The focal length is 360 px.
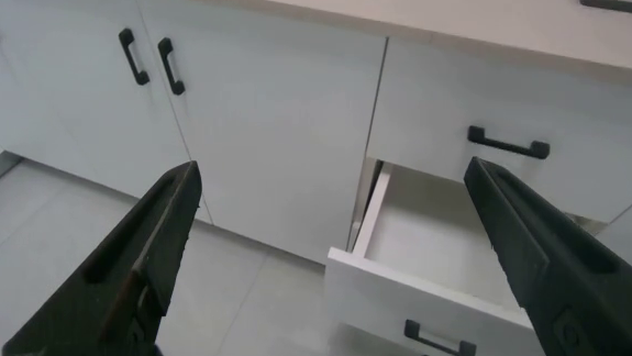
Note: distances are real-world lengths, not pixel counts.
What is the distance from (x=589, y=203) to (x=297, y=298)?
2.184ft

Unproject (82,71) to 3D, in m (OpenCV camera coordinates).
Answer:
(-0.453, -0.205, 0.688)

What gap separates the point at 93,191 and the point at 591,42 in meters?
1.251

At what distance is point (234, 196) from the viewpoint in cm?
81.6

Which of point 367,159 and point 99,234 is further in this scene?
point 99,234

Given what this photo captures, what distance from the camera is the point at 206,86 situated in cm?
60.3

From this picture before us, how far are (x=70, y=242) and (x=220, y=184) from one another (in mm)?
564

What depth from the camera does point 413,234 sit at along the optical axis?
69.8 centimetres

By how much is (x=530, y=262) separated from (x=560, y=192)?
51.4 cm

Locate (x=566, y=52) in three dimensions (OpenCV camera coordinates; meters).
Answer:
(0.269, -0.135, 0.396)

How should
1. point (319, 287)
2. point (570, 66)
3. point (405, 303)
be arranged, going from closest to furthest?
point (570, 66) < point (405, 303) < point (319, 287)

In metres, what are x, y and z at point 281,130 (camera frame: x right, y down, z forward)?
(-0.061, -0.081, 0.618)

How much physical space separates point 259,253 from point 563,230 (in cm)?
96.8

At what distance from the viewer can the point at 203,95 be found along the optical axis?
62.0cm

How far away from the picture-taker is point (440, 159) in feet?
1.795

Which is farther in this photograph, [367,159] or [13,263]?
[13,263]

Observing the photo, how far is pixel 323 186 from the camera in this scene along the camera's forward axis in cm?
68.6

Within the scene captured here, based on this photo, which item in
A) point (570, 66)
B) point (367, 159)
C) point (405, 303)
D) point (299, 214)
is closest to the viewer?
point (570, 66)

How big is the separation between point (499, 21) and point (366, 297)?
39.5cm

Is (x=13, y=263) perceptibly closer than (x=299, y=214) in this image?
No

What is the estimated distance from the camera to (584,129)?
44.1 cm

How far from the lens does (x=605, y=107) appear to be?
1.355ft

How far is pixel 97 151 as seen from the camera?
2.905ft
